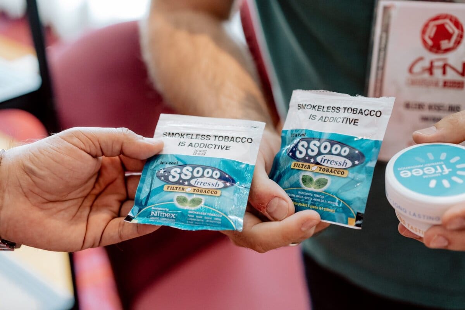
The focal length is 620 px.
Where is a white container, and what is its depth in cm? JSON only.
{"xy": [413, 224], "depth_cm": 48.4}
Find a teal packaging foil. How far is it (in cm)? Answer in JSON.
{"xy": [199, 174], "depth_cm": 55.0}
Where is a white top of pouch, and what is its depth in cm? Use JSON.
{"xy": [339, 114], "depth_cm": 55.4}
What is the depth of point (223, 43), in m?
0.715
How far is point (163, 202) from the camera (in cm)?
54.5
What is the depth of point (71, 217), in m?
0.561
